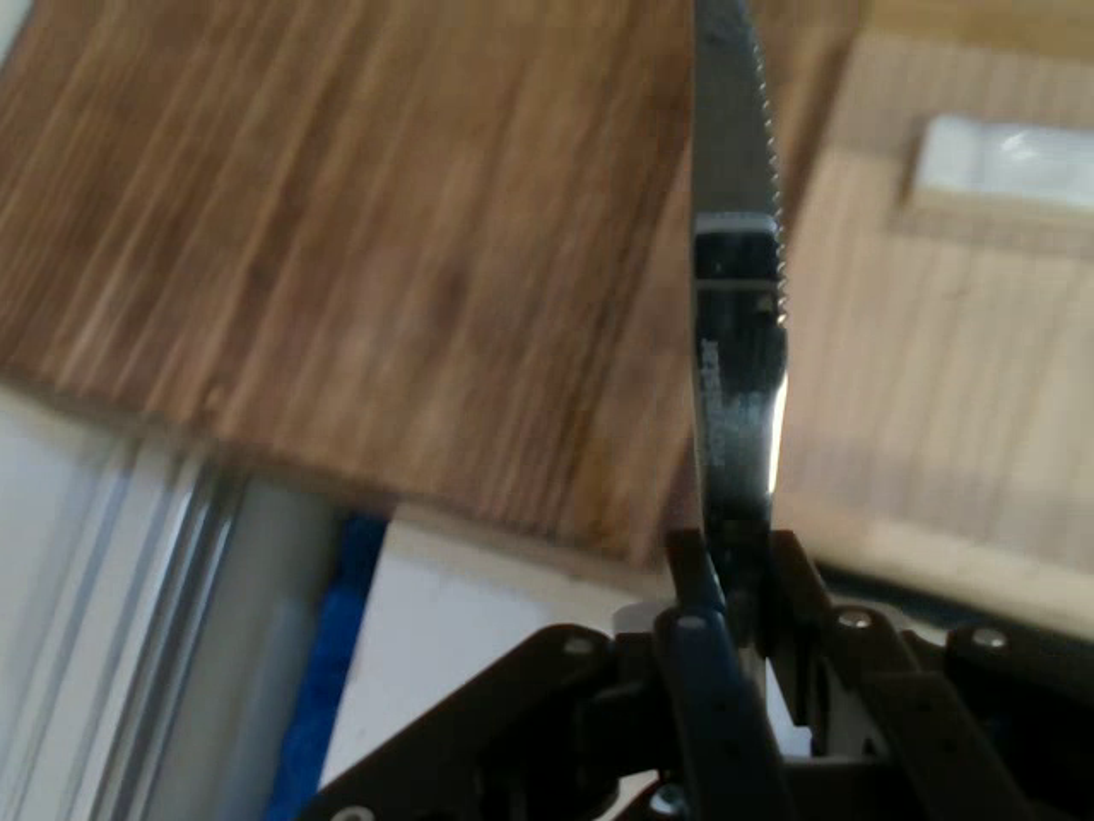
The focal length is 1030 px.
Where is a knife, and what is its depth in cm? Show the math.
Position in the image: (739, 315)
Edge pixels: (695, 323), (783, 321)
Apparent size = sqrt((783 - 695)**2 + (323 - 321)**2) = 88 px
Physical size ~ 1.4 cm
Distance from the camera = focal length * physical size / apparent size = 1030 * 1.4 / 88 = 16.4 cm
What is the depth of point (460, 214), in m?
0.44
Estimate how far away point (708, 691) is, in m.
0.11
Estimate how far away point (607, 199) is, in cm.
42.6
